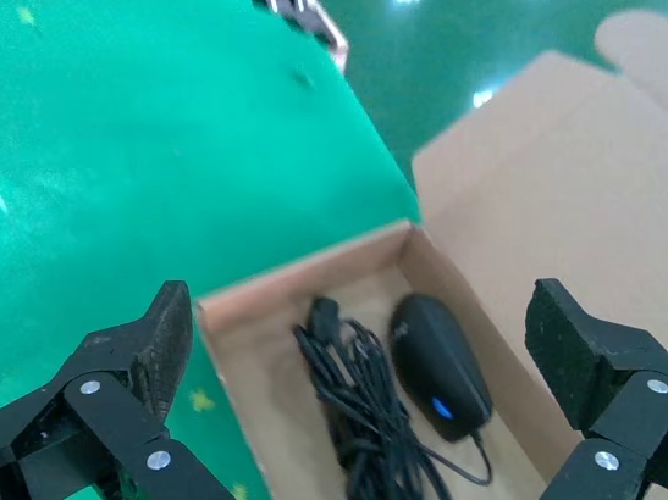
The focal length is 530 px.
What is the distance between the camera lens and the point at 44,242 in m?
0.396

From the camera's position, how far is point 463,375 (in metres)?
0.348

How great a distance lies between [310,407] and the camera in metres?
0.362

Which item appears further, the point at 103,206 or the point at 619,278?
the point at 103,206

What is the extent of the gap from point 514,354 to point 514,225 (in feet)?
0.281

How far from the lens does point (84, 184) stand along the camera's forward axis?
433 millimetres

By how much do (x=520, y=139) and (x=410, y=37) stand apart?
1.179 metres

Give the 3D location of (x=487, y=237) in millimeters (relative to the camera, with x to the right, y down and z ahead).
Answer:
(104, -8, 362)

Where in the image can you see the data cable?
(363, 414)

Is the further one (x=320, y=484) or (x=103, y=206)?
(x=103, y=206)

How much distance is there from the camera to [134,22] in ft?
1.838

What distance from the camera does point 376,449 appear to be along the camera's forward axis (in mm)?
333

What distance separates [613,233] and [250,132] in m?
0.313

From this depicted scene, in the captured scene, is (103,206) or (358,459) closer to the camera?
(358,459)

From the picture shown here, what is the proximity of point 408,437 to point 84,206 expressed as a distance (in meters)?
0.302

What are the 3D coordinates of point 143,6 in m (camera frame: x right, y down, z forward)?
(-0.205, -0.261, 0.577)

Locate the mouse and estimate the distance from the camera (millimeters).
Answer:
(440, 367), 352 millimeters

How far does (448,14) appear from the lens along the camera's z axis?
4.963ft

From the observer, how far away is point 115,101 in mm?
493
